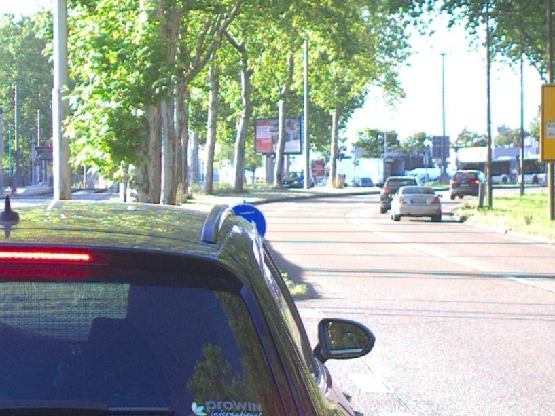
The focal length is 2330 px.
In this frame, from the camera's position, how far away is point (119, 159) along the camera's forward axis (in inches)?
1601

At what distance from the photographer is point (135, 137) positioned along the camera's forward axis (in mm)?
40767

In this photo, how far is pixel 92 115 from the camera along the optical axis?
134 feet

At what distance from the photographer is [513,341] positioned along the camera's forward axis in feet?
72.8

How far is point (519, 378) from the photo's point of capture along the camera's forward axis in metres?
18.0

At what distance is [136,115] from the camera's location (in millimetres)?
40701

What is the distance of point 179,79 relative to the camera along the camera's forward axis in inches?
1602

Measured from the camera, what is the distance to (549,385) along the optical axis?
17.4m

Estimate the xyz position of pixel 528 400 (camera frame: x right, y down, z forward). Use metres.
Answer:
(1.75, 1.33, 16.26)

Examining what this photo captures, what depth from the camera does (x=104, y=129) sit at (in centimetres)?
4071
